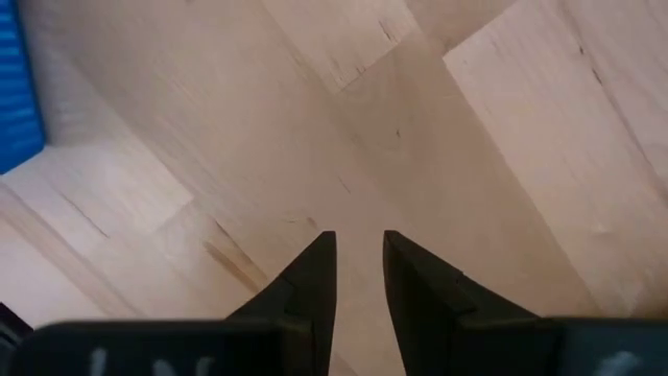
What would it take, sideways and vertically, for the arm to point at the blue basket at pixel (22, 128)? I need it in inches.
Left: 6.5 inches, up: 1.0 inches

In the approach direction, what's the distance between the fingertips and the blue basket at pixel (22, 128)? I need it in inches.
Approx. 2.8 inches

